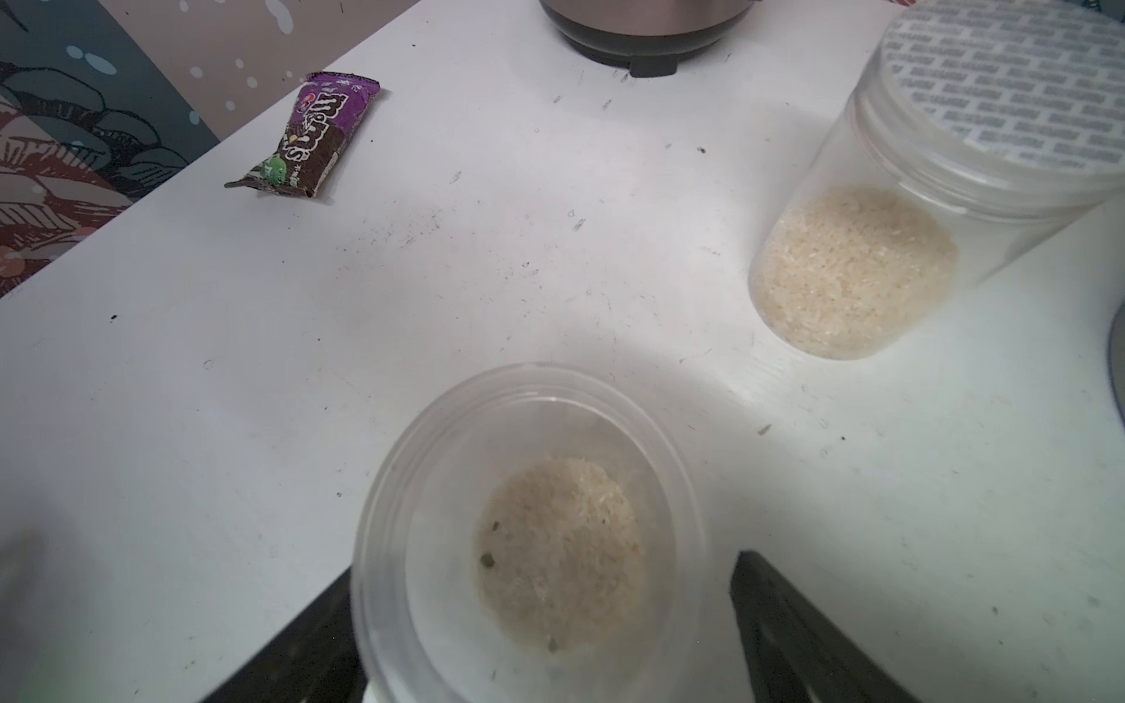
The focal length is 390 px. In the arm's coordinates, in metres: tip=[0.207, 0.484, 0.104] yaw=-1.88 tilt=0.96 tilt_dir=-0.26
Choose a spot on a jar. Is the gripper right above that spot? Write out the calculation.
Jar: at (970, 152)
Going straight down, the gripper lands at: (575, 573)
Offset right in the picture ≈ 0.119 m
Offset up in the picture ≈ 0.100 m
Picture right, in the arm's axes = (cos(yaw), sin(yaw)) = (cos(-1.88), sin(-1.88)) = (-0.304, -0.953)
Picture up, in the arm's axes = (-sin(yaw), cos(yaw)) = (0.953, -0.304)
Move = offset right × picture right + offset up × picture up = 0.119 × (-0.304, -0.953) + 0.100 × (0.953, -0.304) = (0.059, -0.144) m
Target = tip + move = (0.207, 0.484) + (0.059, -0.144) = (0.266, 0.340) m
Distance to move = √(0.059² + (-0.144)²) = 0.156 m
Lined up (within 0.02 m)? 0.156 ≥ 0.02, so no
